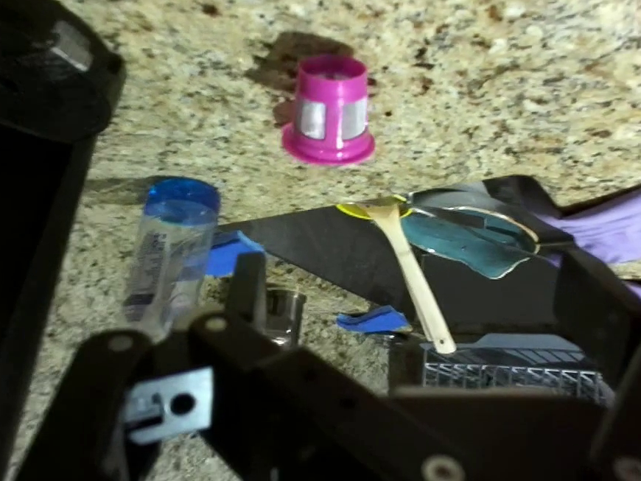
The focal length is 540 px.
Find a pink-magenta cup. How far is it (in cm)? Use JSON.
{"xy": [326, 139], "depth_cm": 30.3}
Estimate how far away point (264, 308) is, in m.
0.14
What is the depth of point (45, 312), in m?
0.34
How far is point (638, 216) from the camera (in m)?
0.38
